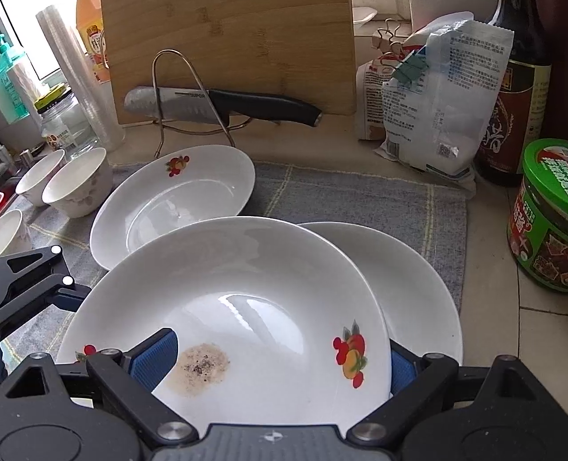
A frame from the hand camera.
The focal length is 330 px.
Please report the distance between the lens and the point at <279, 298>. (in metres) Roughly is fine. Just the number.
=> 0.16
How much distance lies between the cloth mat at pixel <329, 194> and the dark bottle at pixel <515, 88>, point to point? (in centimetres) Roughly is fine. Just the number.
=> 20
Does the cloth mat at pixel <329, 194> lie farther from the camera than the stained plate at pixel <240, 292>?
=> yes
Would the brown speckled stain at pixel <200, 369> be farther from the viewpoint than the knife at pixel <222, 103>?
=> no
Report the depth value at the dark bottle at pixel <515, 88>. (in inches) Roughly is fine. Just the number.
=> 8
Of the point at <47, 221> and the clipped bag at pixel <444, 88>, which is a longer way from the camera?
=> point at <47, 221>
